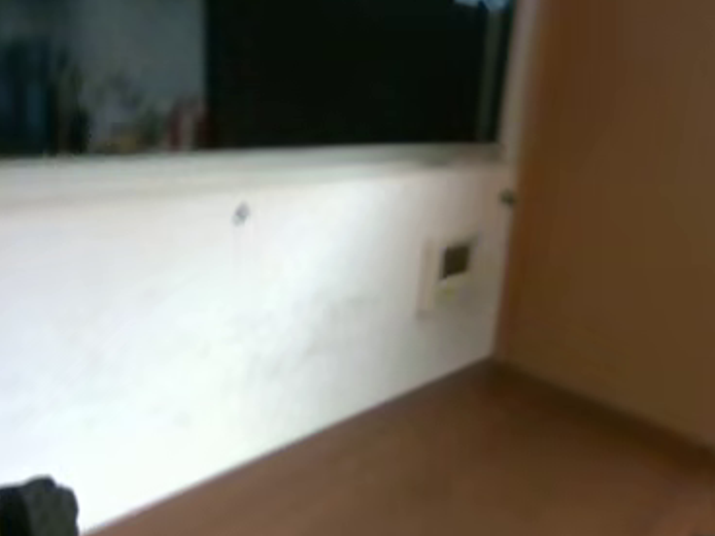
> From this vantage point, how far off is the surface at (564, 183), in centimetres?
105.6 cm
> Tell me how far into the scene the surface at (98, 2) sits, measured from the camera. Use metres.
0.557 m
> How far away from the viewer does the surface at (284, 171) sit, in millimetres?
753 mm
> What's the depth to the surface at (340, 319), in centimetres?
88.9 cm
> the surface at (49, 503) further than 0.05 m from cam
Yes
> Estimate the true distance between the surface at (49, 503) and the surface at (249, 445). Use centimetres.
76.6 cm
